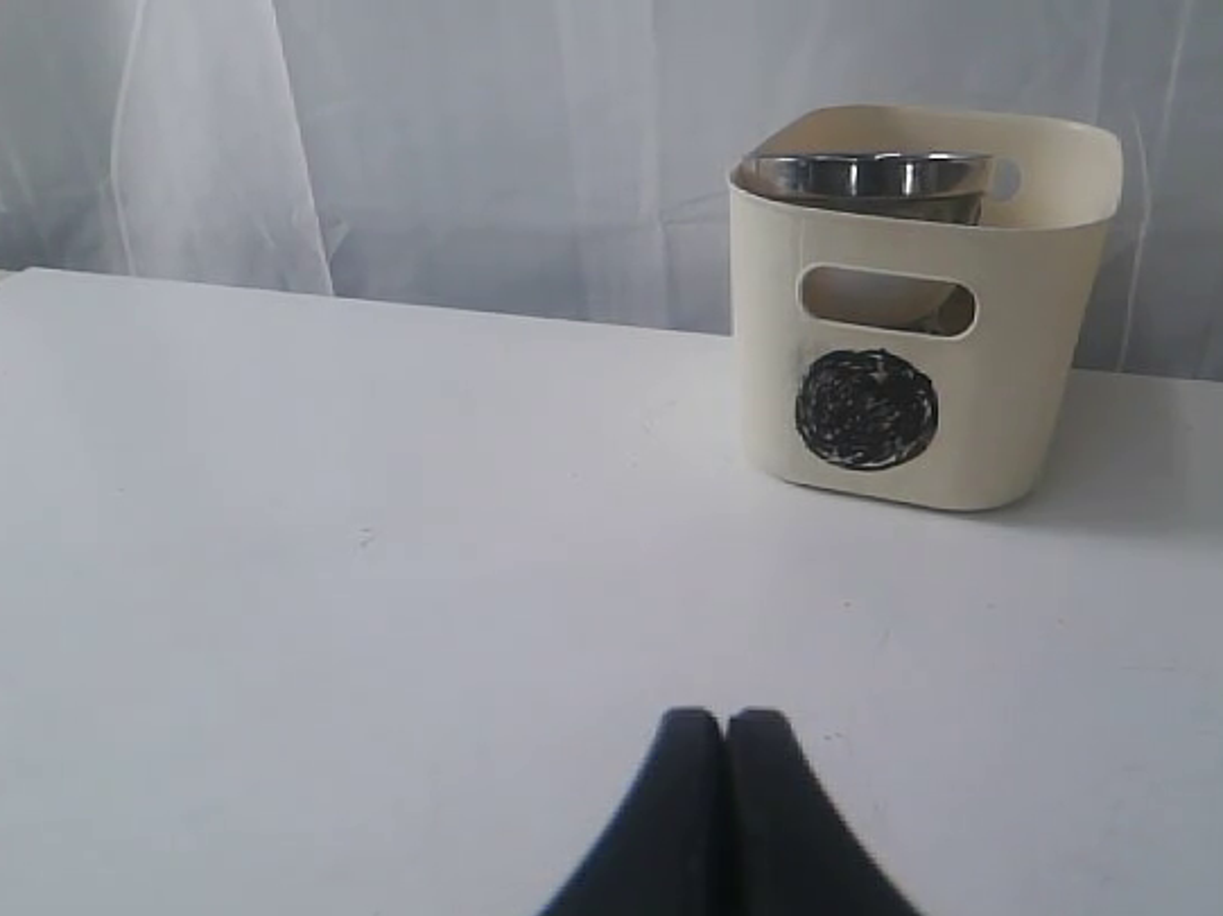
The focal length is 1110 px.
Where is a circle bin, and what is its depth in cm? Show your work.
Location: (930, 417)
Opposite edges: (734, 294), (1081, 319)
Span in the image = √((1081 - 734)² + (319 - 294)²) = 348 px
Real span ≈ 17.8 cm
Distance from the camera = focal length × real span / span in the image = 1110 × 17.8 / 348 = 56.8 cm
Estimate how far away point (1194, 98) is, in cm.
73.5
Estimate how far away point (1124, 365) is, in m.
0.808
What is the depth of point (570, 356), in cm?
77.5
